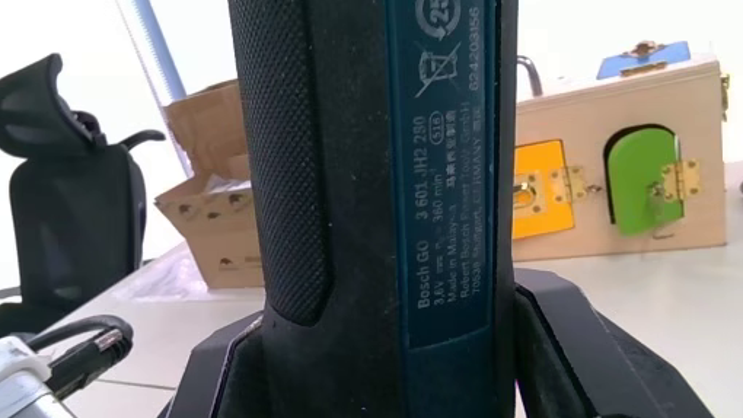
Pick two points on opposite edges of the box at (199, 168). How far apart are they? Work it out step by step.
Physical span ≈ 21.3 cm
Edges: (190, 96), (216, 288)
Span in the image = √((216 - 190)² + (288 - 96)²) = 194 px
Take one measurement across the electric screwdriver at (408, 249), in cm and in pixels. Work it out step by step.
Physical span ≈ 3.2 cm
Edges: (261, 249), (509, 249)
Span in the image = 509 - 261 = 248 px
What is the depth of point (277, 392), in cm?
8.3
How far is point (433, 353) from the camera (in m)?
0.07
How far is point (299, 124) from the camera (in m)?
0.06
